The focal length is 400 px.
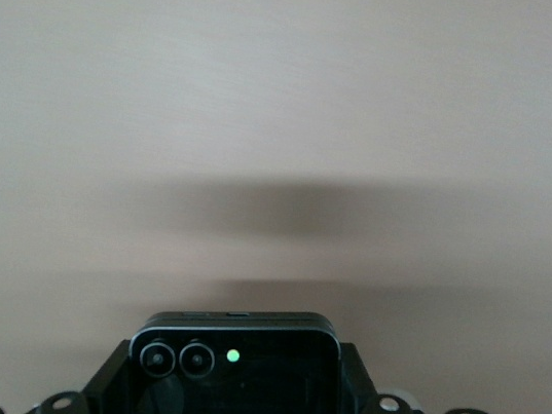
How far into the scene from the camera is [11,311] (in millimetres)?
227

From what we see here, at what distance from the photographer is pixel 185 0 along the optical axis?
0.199 metres

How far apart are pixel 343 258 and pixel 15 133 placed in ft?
0.629

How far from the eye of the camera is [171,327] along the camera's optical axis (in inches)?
5.16

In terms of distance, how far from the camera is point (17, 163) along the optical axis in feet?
0.697

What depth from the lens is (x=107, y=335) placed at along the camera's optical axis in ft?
0.754

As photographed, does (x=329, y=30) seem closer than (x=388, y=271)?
Yes

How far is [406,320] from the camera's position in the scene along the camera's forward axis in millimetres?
230

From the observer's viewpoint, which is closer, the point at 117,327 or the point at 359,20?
the point at 359,20

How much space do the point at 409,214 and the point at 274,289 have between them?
3.35 inches

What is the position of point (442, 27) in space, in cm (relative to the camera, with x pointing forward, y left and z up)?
(20.3, -8.4, 9.1)

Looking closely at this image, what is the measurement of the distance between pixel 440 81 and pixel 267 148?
96 mm

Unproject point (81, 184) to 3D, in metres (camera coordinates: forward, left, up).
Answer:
(0.215, 0.107, 0.012)

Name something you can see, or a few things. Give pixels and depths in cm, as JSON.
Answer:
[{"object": "squarish black flip phone", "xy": [231, 385], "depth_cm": 13.3}]

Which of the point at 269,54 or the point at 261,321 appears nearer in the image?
the point at 261,321

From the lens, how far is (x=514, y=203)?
21.9 centimetres

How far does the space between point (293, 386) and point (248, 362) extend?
1.8cm

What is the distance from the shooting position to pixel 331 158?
0.701 feet
